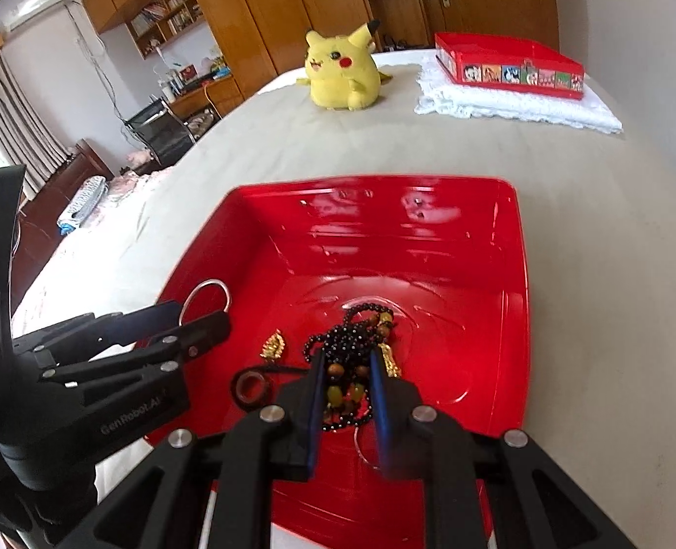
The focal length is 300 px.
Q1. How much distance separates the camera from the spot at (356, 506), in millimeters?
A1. 144

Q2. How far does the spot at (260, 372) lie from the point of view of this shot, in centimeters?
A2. 21.9

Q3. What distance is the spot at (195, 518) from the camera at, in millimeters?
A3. 49

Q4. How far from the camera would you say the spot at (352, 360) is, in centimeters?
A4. 11.7

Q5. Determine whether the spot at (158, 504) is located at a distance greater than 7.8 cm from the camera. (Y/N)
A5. N.

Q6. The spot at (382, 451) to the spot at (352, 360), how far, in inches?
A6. 2.0

